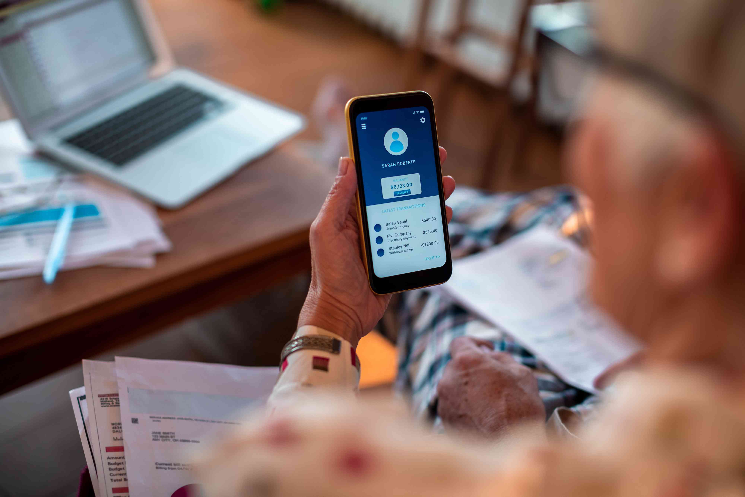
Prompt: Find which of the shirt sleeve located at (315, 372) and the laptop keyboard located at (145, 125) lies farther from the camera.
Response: the laptop keyboard

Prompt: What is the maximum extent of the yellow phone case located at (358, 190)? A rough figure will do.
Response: 172 millimeters

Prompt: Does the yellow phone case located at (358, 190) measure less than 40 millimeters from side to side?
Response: no

